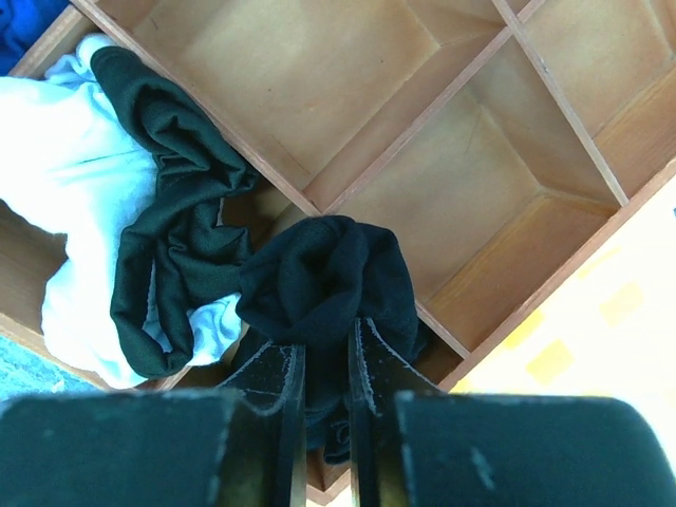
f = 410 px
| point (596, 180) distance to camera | 155 millimeters |
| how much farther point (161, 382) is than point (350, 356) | 25 millimeters |
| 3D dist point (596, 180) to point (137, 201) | 161 millimeters |
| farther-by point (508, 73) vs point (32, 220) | 31 millimeters |
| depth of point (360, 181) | 133 millimeters |
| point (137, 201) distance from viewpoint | 121 millimeters |
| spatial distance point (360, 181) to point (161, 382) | 96 millimeters |
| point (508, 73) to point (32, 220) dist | 158 millimeters |
